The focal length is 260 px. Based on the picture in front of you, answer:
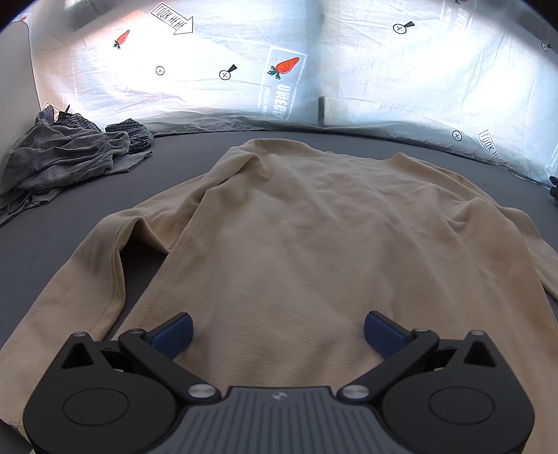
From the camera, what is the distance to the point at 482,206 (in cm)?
23.2

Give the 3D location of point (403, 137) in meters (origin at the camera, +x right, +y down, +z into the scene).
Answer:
(0.303, -0.275, 0.525)

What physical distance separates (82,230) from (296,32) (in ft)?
1.78

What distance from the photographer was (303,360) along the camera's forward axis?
0.13 m

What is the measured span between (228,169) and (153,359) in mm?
238

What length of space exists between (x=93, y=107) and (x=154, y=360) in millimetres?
872

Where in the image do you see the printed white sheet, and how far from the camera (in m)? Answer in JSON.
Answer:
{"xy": [383, 87], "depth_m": 0.460}

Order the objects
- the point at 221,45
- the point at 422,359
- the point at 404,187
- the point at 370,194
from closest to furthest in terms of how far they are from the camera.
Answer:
the point at 422,359 < the point at 370,194 < the point at 404,187 < the point at 221,45

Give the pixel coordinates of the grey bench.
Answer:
[52,244]

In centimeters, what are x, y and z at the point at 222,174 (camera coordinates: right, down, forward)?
(-5.8, -8.4, 26.7)

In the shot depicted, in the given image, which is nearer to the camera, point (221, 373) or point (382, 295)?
point (221, 373)

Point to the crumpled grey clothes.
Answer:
(59, 164)

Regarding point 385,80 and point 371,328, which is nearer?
point 371,328

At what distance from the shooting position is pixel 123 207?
291mm

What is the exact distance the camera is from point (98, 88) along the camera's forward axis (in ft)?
1.73

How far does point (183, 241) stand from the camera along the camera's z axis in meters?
0.20

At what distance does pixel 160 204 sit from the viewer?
0.26m

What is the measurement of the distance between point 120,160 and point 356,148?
0.47 metres

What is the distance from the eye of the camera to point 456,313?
0.15 metres

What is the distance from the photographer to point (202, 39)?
433 millimetres
